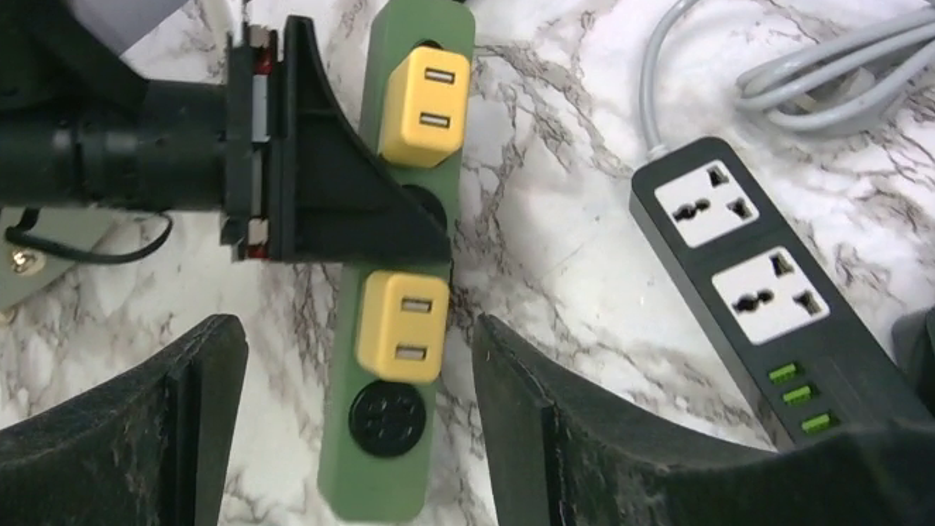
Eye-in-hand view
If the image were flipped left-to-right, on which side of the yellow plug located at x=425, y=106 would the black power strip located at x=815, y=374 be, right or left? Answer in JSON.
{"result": "left"}
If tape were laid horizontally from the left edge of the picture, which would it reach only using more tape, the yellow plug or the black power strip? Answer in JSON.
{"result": "the black power strip"}
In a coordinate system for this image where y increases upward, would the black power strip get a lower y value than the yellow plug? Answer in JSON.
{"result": "yes"}
